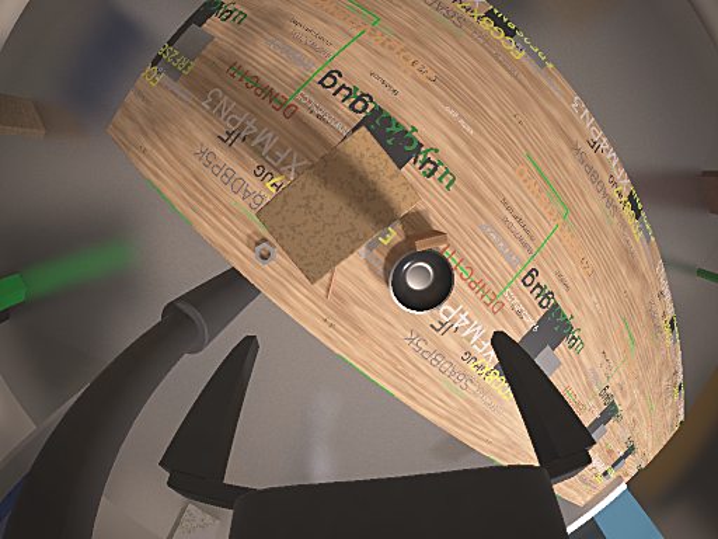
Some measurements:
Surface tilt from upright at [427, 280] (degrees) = 88
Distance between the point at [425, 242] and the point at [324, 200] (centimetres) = 19.9
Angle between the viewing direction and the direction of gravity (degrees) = 13
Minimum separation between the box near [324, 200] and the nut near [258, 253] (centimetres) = 7.5
